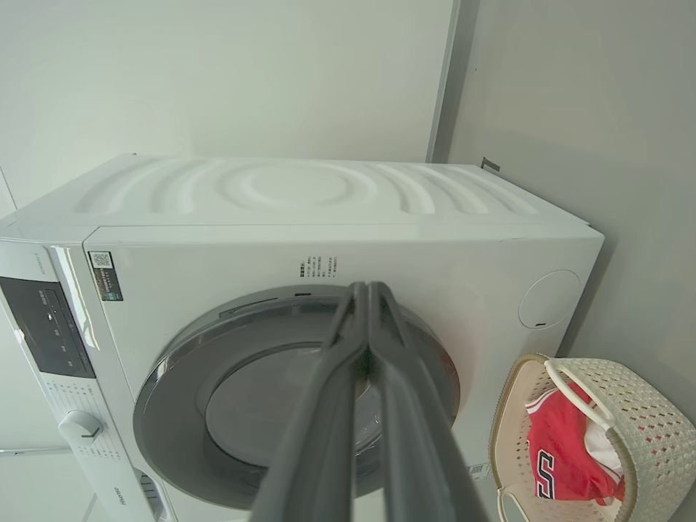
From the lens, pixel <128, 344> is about 13.3 inches away.
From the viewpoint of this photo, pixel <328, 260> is 12.5 inches away.
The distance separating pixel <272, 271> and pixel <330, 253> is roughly 2.1 inches.
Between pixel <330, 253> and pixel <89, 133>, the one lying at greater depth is pixel <89, 133>.
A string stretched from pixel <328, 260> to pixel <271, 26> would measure 24.9 inches.
